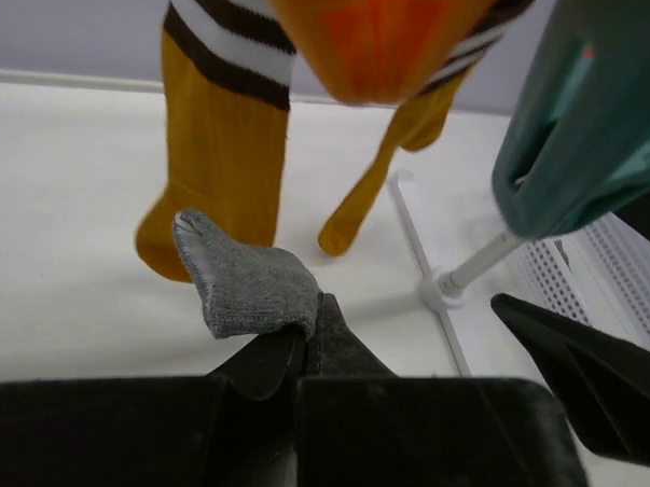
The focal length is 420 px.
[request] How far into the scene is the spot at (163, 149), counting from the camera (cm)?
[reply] 51.0 cm
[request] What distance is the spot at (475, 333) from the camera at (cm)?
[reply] 54.2 cm
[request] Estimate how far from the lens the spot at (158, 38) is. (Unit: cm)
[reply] 51.9 cm
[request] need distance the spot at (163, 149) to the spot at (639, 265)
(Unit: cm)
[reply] 72.2 cm
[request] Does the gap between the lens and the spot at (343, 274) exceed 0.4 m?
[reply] Yes
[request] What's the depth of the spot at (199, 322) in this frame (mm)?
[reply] 422 mm
